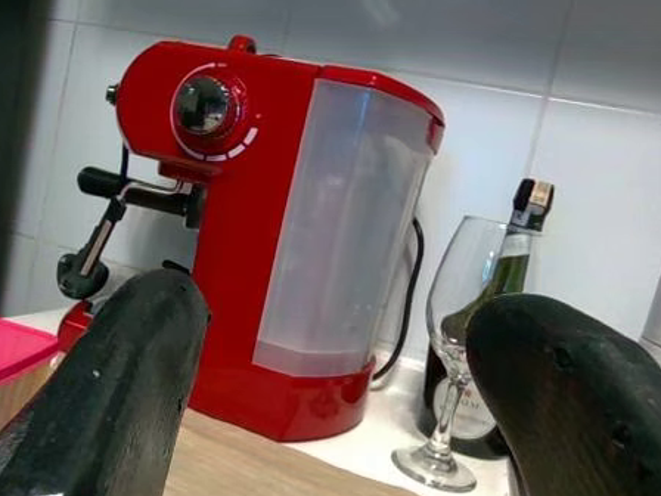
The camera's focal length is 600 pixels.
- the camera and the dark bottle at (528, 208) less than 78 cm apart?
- yes
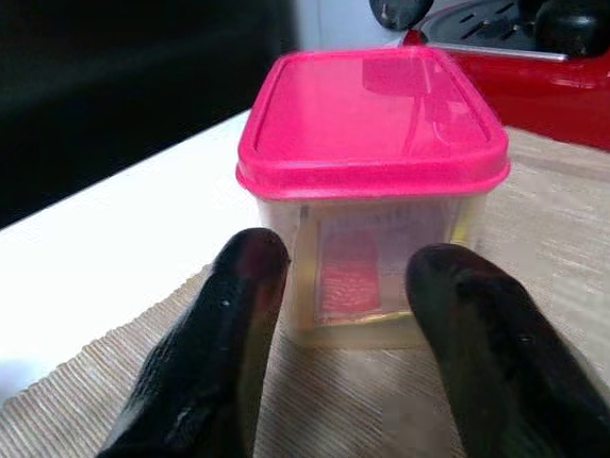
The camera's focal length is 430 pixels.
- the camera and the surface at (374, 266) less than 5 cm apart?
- no
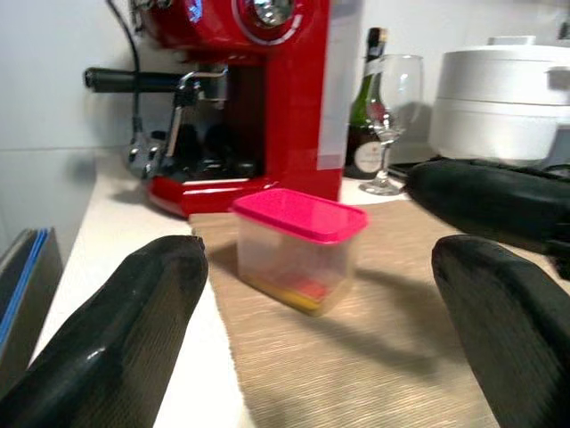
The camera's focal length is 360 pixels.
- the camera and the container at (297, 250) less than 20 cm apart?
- no
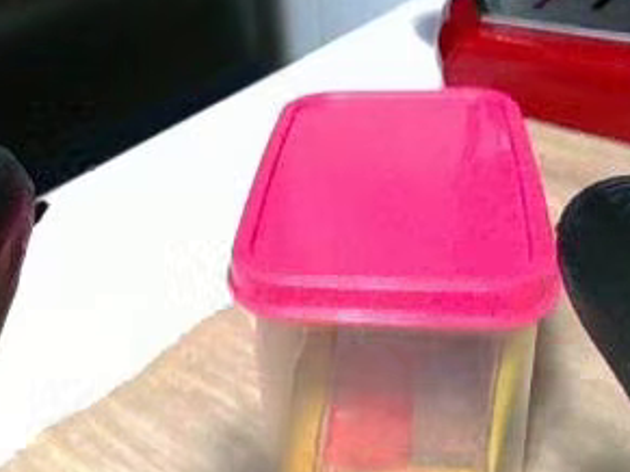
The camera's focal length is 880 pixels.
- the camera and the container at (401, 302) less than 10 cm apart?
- no
